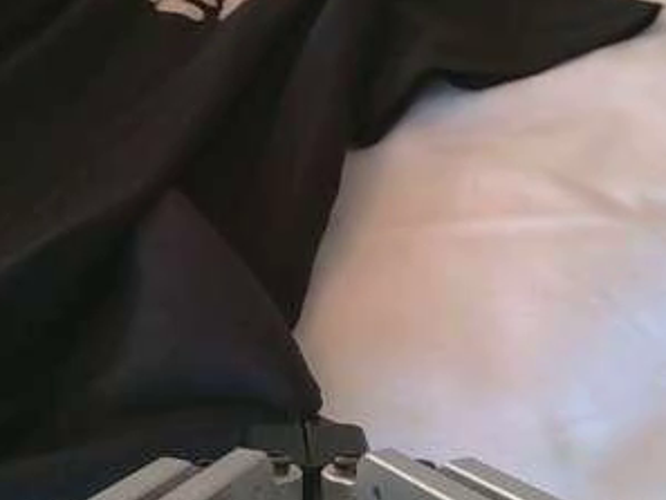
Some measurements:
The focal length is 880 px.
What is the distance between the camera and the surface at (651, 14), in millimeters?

445 millimeters

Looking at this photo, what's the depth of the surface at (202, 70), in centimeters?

46.1 centimeters

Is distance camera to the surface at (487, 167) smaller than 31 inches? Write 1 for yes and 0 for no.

1

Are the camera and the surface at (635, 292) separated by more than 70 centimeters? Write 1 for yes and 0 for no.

0

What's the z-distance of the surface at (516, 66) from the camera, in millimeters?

440 millimeters

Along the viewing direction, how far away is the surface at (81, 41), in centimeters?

50.3 centimeters

